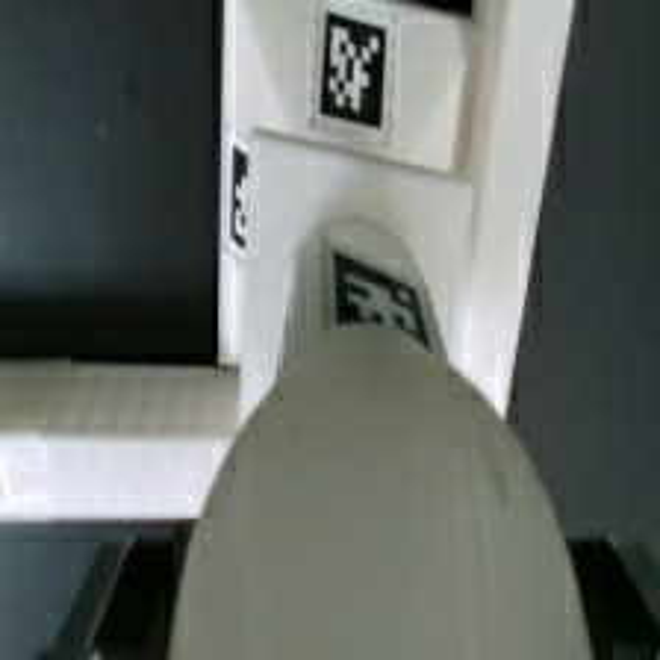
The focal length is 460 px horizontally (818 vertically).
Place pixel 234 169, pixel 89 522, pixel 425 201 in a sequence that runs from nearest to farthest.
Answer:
pixel 425 201
pixel 234 169
pixel 89 522

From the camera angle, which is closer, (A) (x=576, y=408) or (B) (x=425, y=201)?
(B) (x=425, y=201)

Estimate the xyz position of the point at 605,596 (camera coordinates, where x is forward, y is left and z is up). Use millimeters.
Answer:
(85, -50, -28)

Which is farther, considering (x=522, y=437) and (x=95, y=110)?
(x=522, y=437)

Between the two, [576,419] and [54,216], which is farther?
[576,419]

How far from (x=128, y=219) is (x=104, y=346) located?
34 mm

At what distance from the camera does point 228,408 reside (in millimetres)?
182

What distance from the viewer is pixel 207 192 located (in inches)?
7.03

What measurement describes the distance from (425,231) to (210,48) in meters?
0.09

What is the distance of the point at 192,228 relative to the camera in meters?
0.18

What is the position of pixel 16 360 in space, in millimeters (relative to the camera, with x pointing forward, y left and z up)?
(188, 129, -8)

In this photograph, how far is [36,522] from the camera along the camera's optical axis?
0.21 metres

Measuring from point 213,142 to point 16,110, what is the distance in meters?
0.07

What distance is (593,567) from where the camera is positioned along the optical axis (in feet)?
0.29

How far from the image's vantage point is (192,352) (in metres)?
0.20

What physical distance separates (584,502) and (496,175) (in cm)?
13.5

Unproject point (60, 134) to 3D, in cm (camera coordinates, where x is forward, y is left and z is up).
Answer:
(16.8, 9.9, 3.9)

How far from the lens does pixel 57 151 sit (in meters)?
0.17

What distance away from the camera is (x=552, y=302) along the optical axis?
0.20 metres

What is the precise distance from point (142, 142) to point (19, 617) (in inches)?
5.95

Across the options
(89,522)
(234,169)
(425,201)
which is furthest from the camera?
(89,522)

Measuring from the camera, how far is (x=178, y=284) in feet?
0.61

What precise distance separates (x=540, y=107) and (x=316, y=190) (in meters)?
0.07
